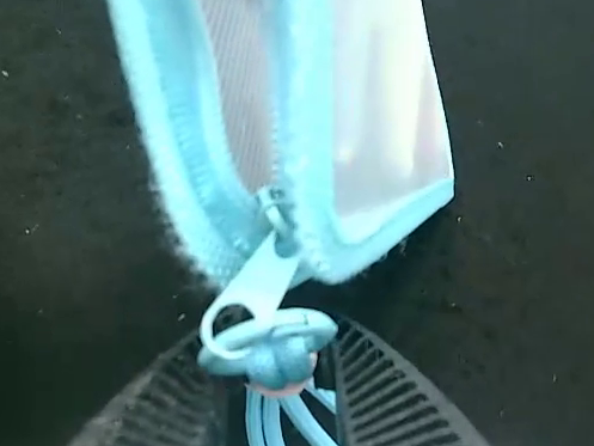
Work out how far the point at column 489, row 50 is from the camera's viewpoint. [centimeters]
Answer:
31.3 cm
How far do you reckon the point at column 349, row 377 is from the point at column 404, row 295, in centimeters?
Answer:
13.6 cm
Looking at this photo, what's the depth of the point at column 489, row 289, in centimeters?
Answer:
25.1 cm
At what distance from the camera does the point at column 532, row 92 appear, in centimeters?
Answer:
31.0 cm
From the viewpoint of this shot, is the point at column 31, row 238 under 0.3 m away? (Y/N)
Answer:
Y
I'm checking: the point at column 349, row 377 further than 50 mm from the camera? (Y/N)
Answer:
Y
